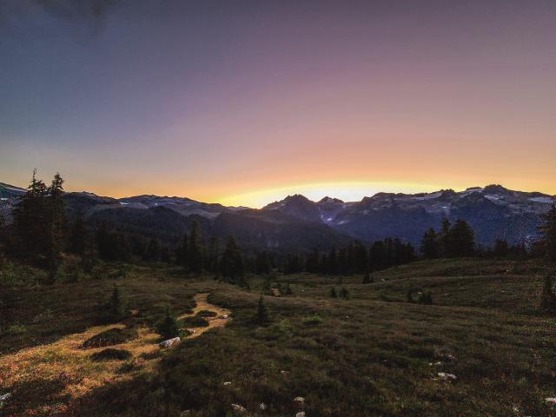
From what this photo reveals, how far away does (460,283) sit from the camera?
148ft

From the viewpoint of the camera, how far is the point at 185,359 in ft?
56.3

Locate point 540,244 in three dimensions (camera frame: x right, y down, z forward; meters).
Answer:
(58.94, 8.09, 63.88)

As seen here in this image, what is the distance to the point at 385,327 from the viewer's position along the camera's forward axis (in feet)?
76.9

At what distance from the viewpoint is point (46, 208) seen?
217 feet

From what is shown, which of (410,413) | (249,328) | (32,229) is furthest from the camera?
(32,229)

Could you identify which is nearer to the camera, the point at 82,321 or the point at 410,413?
the point at 410,413

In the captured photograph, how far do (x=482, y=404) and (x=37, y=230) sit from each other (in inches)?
3204

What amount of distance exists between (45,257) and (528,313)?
84.4 metres

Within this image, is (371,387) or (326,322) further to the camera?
(326,322)

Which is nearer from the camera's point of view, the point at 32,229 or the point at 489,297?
the point at 489,297

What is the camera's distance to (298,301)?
3919 centimetres

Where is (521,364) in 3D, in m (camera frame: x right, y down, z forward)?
(12.24, 7.83, 14.30)

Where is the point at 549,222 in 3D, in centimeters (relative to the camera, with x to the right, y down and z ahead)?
(5556, 293, 5828)

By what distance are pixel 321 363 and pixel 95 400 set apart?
11.2 m

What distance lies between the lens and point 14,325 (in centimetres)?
2631

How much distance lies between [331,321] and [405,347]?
29.0 ft

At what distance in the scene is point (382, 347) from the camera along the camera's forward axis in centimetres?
1864

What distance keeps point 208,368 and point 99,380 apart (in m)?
5.66

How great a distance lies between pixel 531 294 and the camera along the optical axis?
3303cm

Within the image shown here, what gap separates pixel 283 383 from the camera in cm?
1359

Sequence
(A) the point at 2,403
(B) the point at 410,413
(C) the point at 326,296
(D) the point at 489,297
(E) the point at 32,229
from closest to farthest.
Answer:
(B) the point at 410,413 → (A) the point at 2,403 → (D) the point at 489,297 → (C) the point at 326,296 → (E) the point at 32,229

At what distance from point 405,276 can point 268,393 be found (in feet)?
208
